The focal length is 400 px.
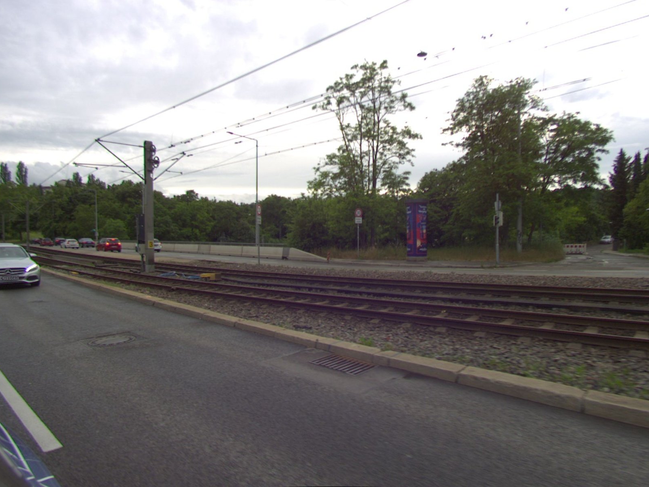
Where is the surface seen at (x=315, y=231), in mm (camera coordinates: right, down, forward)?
(-731, -980, 34043)

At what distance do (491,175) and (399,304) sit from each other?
2267 cm

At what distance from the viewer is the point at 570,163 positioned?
107 feet

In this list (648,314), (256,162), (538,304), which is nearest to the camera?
(648,314)

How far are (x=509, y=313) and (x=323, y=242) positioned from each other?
92.3ft

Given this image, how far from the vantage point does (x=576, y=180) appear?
101ft

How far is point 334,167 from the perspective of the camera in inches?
1305

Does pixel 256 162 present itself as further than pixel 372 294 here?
Yes

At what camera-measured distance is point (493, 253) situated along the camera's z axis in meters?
30.4

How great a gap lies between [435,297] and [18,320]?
8.74 metres

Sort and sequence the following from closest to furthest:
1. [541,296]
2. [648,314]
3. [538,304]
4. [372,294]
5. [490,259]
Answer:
[648,314]
[538,304]
[541,296]
[372,294]
[490,259]

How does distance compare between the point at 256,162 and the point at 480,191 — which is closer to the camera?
the point at 480,191

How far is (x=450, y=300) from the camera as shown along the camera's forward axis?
938 centimetres

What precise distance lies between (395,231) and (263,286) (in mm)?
25092

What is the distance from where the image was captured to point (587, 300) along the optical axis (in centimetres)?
836

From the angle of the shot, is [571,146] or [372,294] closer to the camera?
[372,294]

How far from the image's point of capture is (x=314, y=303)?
9.97 m

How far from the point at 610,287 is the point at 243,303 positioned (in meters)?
9.04

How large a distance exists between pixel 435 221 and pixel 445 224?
5.23m

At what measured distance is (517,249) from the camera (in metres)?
30.1

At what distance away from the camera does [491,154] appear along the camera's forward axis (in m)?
31.8

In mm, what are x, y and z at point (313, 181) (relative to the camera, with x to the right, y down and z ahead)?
(-956, -5210, 34842)

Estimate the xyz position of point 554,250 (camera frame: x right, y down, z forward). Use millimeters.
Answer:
(18288, 521, 31793)
